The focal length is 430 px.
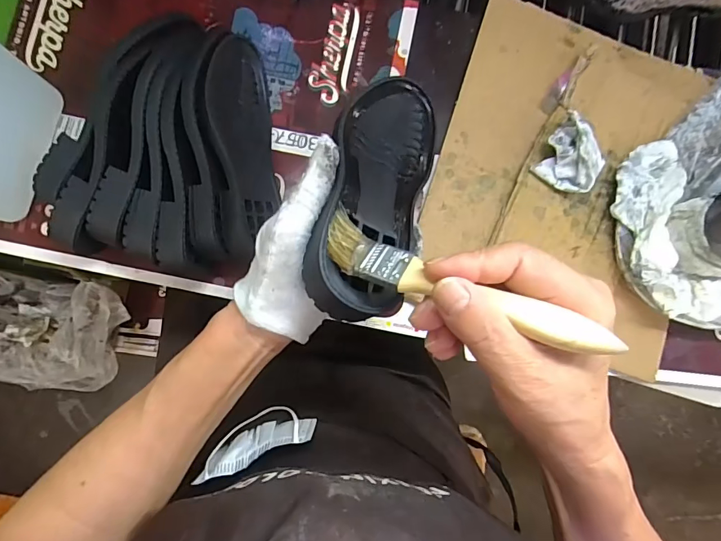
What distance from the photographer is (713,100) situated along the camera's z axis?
0.406 metres

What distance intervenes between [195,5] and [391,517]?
1.539 feet

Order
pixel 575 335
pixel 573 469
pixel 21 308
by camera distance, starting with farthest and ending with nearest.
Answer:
1. pixel 21 308
2. pixel 573 469
3. pixel 575 335

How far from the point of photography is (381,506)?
197 mm

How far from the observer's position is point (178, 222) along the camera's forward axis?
34.0 cm

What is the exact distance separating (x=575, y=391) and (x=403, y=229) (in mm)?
126

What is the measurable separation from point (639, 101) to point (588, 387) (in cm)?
36.6

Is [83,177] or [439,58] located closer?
[83,177]

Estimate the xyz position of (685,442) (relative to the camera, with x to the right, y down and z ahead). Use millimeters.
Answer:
(914, 483, 1198)

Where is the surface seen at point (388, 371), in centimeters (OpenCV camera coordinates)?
(3.0, 10.7, 45.6)

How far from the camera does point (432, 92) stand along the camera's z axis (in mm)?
414

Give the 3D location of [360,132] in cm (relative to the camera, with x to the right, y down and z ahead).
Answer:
(0.0, -9.4, 28.9)

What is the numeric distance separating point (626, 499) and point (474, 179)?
273 mm

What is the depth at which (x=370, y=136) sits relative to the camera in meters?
0.296

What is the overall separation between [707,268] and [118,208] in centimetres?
50.2

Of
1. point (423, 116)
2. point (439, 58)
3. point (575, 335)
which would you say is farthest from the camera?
point (439, 58)

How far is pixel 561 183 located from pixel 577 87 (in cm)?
10.1

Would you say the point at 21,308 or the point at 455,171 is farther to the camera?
the point at 21,308

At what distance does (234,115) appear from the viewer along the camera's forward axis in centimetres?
36.9

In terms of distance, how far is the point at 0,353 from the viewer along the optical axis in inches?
35.59

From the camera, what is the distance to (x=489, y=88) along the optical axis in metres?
0.412

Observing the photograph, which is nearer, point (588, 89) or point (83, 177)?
point (83, 177)

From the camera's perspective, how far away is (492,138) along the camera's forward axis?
1.333 ft
